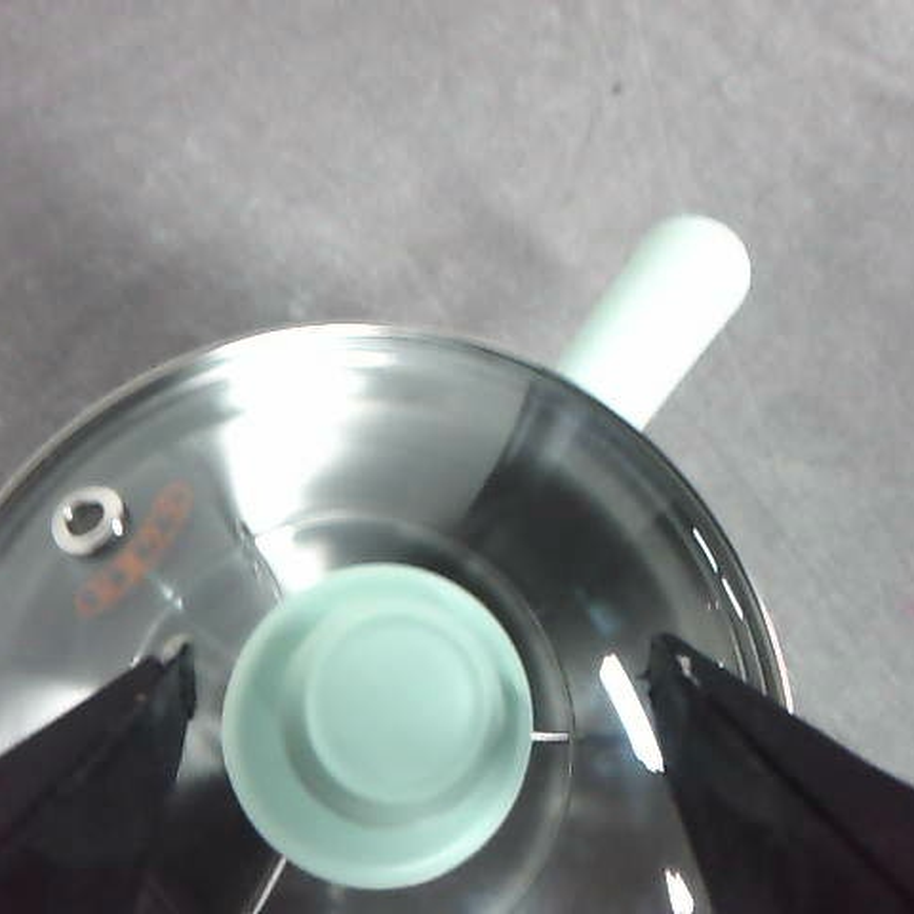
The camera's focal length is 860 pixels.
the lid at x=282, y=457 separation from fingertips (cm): 7.1
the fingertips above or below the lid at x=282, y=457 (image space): below
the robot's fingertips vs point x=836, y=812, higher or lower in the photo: higher
